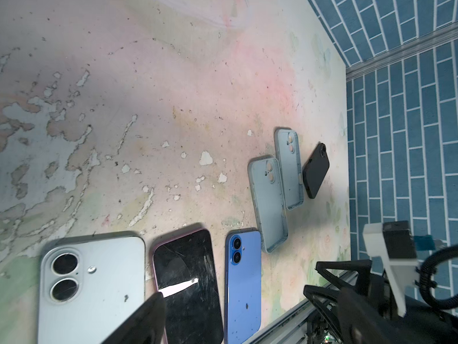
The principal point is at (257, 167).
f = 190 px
pos of the phone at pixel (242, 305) relative to cam, x forward, y right, z down, in millimetres

289, -13, 165

